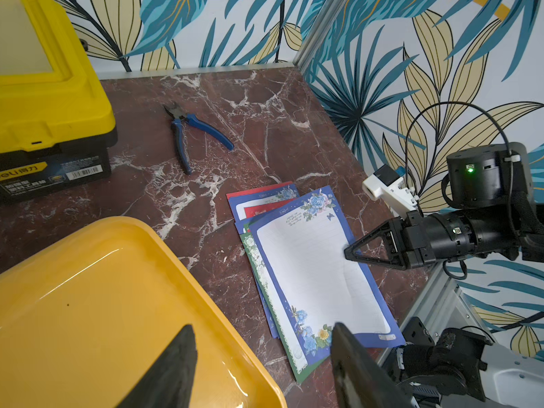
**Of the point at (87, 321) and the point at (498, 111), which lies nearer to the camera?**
The point at (87, 321)

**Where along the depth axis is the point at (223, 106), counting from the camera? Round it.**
Approx. 53cm

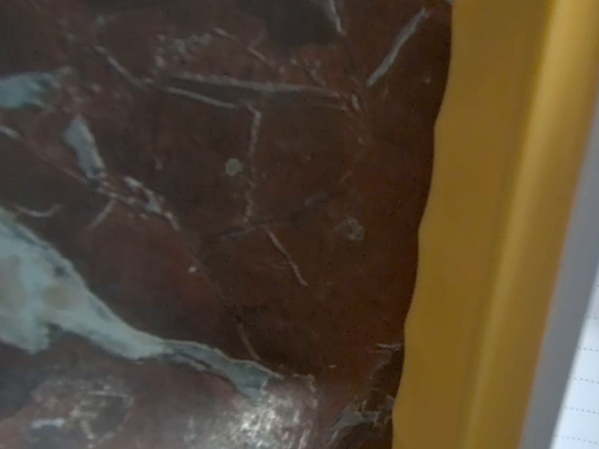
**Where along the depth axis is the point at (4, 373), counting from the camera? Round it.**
Approx. 12cm

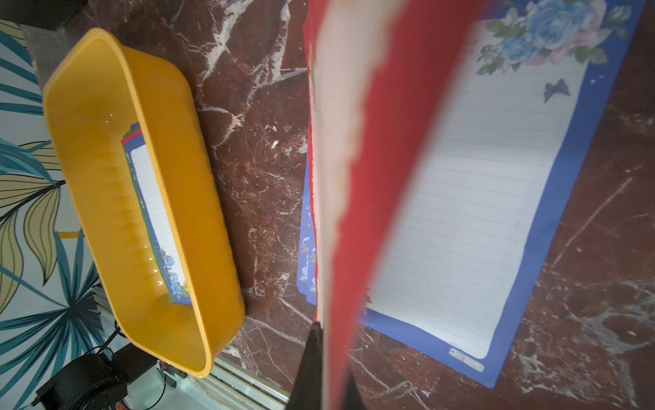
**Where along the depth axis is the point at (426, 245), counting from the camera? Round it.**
Approx. 18cm

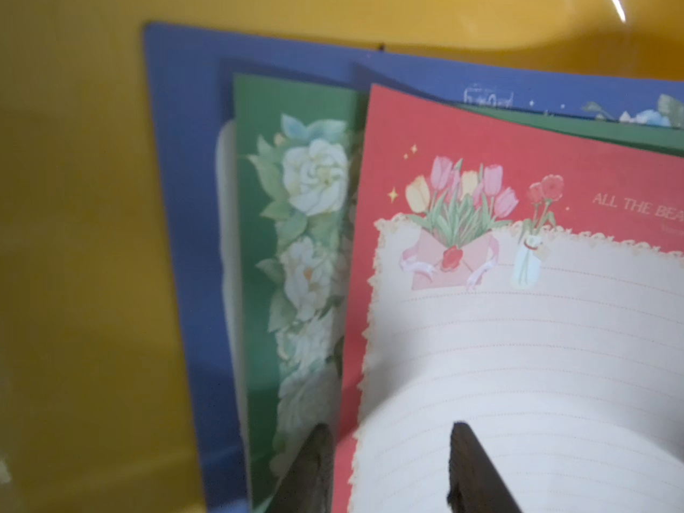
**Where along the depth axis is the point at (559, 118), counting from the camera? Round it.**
Approx. 9cm

